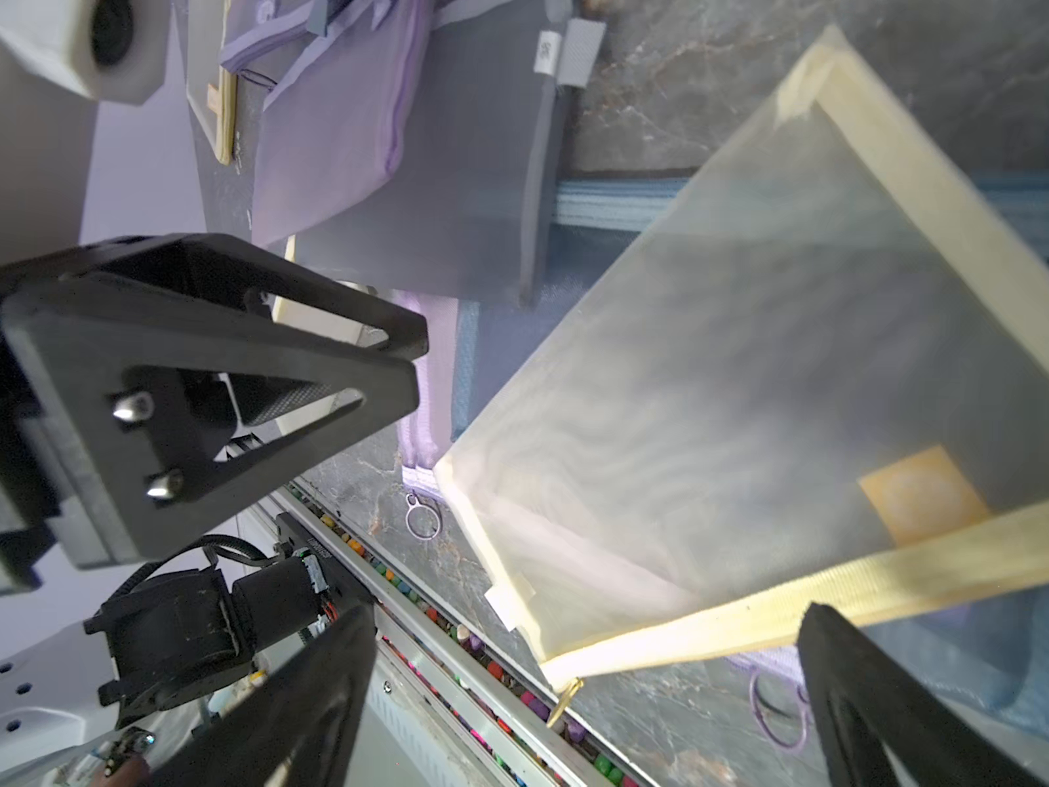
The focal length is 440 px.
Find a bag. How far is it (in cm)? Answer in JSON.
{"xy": [829, 405], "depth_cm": 12.5}
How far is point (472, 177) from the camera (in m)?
0.167
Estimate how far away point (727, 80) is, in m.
0.134
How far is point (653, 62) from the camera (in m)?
0.147
